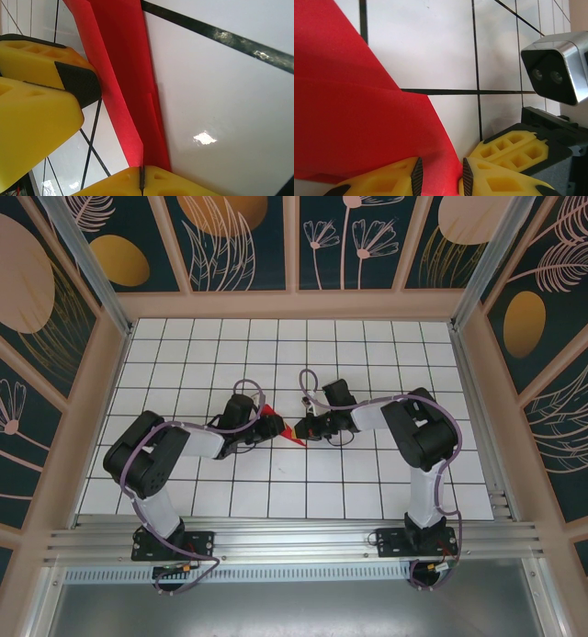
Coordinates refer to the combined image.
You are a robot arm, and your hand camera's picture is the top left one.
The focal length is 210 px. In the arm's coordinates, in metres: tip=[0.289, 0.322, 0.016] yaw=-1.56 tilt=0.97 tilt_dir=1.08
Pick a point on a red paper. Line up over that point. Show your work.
Red paper: at (122, 67)
Spot straight below the gripper: (155, 174)
Gap right in the image ≈ -0.005 m
Gap up in the image ≈ 0.049 m
Image right, in the arm's axes = (cos(yaw), sin(yaw)) = (cos(-1.56), sin(-1.56)) = (0.011, -1.000)
Image up, in the arm's axes = (-sin(yaw), cos(yaw)) = (1.000, 0.011)
Move = gap right · image right + gap up · image up = -0.005 · (0.011, -1.000) + 0.049 · (1.000, 0.011) = (0.049, 0.006) m
Goal = tip + move = (0.289, 0.322) + (0.049, 0.006) = (0.338, 0.328) m
Length of the move = √(0.049² + 0.006²) = 0.049 m
Lined up to begin with (within 0.02 m)? 0.049 ≥ 0.02, so no
